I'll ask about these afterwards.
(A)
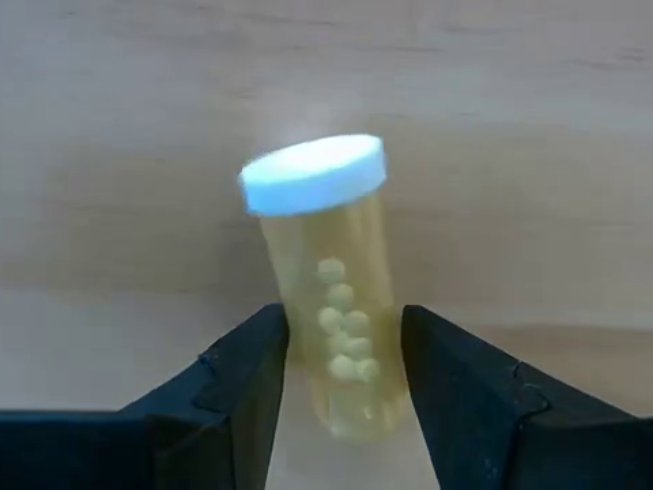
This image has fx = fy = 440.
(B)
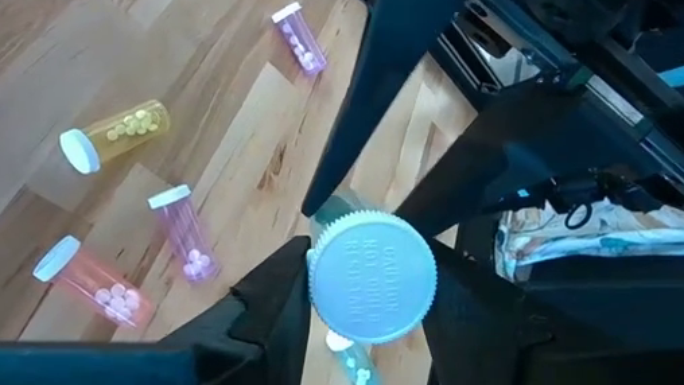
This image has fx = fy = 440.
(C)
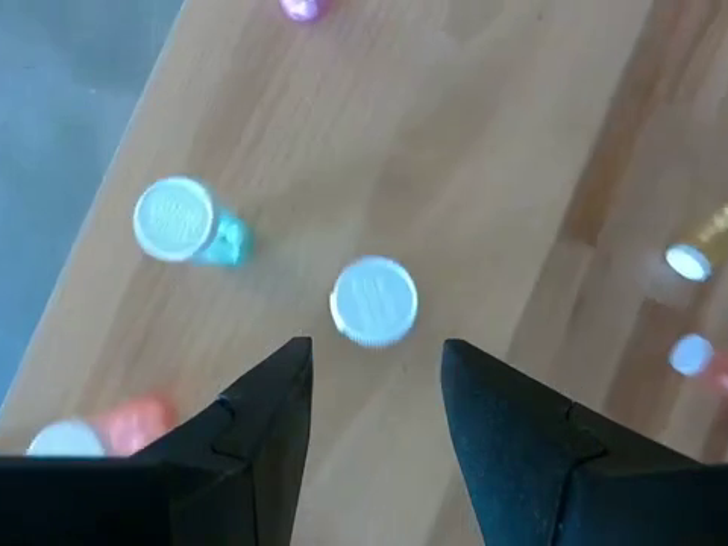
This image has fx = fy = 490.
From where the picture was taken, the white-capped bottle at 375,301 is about 15.1 centimeters away.
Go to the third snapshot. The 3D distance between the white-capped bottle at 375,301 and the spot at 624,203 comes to 27.9 centimeters.
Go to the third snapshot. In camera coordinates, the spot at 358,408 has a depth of 20.9 centimeters.
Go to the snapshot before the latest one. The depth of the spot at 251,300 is 7.1 centimeters.
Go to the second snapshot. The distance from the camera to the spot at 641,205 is 15.1 centimeters.
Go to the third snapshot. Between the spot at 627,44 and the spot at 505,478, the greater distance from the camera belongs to the spot at 627,44.
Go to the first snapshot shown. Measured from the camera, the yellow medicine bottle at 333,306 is 9.8 centimeters away.
